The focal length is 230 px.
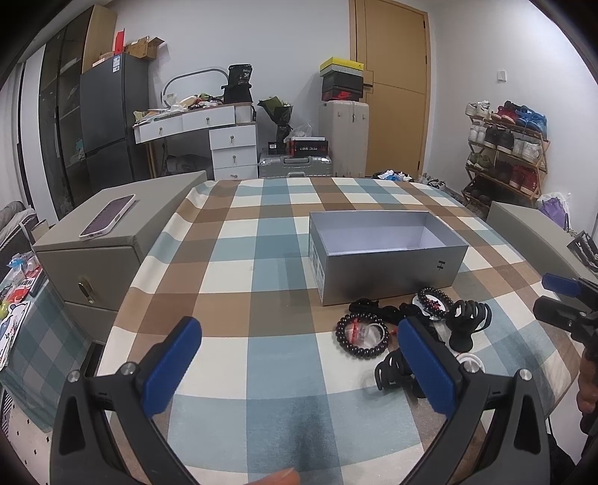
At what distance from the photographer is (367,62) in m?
1.53

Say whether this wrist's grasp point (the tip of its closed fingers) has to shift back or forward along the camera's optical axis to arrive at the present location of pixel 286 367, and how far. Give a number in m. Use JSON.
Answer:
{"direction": "forward", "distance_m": 0.048}

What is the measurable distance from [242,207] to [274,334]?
0.32 m

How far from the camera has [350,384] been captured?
6.46 inches

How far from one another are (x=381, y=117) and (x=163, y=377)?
2429 mm

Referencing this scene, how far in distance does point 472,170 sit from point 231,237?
1815mm

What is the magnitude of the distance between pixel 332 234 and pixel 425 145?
2494 millimetres

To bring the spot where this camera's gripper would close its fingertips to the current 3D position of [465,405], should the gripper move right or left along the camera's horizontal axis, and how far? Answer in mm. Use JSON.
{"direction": "right", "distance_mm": 48}

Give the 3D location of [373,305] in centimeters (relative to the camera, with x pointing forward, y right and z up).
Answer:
(22.6, 7.7, -5.3)

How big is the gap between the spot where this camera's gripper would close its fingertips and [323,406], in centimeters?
8.6

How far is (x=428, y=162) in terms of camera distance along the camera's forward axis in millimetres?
2136

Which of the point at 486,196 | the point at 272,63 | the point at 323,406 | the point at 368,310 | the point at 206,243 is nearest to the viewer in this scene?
the point at 323,406

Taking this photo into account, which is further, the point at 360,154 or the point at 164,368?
the point at 360,154

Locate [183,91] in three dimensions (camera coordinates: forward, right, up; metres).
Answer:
(1.420, -0.999, 1.414)

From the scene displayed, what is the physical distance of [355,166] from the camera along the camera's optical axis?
162.9 centimetres

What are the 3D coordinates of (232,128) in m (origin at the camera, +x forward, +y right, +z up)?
(1.394, -0.470, 0.892)

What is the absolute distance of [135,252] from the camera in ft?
0.95

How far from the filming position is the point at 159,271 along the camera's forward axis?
279mm

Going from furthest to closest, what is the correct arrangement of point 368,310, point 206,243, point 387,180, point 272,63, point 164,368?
point 272,63
point 387,180
point 206,243
point 368,310
point 164,368

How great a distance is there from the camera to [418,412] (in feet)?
0.44

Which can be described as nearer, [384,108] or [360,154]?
[360,154]

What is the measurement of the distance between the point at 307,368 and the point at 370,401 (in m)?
0.06

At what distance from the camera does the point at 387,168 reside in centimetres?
217.0

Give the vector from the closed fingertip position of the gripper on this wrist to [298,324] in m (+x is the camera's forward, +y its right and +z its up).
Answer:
(0.088, -0.001, -0.034)

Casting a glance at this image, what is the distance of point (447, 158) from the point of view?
1.82m

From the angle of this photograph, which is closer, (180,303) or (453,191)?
(180,303)
